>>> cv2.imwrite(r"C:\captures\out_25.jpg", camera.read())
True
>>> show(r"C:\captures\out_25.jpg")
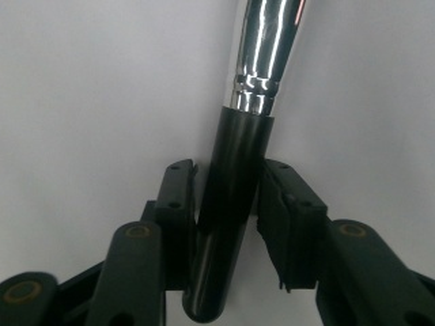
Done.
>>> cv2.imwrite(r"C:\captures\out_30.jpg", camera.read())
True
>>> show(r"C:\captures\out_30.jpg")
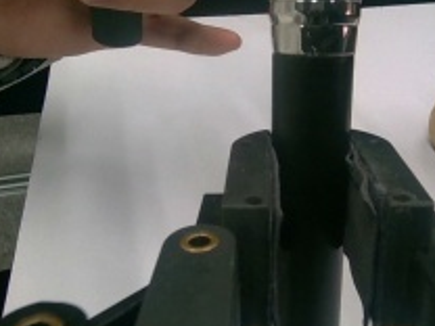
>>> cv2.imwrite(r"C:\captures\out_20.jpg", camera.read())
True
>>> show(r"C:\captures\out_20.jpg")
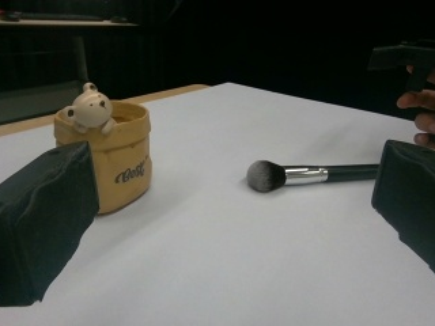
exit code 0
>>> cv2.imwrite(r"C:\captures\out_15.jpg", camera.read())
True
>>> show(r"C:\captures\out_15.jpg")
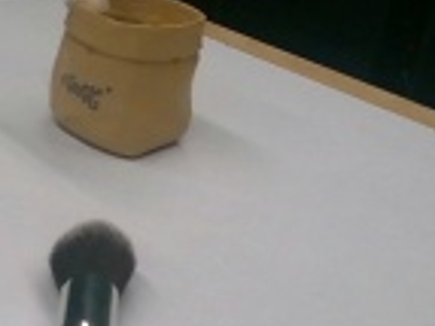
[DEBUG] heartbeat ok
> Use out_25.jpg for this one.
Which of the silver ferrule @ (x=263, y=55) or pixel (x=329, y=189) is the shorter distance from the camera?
silver ferrule @ (x=263, y=55)
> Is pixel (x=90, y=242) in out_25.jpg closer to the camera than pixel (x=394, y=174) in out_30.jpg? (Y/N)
N
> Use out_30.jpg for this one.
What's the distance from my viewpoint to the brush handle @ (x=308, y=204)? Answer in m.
0.089
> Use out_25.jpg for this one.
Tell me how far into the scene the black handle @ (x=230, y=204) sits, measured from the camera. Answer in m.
0.083
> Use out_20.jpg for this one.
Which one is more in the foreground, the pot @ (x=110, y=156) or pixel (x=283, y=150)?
pot @ (x=110, y=156)
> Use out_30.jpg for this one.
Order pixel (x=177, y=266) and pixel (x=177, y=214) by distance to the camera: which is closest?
pixel (x=177, y=266)
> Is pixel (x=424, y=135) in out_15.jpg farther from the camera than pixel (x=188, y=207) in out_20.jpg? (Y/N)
Y
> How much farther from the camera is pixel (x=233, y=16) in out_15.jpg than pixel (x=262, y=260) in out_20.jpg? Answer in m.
1.439
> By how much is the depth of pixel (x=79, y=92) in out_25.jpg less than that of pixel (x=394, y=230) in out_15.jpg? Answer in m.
0.254
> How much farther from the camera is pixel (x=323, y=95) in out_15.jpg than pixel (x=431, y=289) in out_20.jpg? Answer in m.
0.326
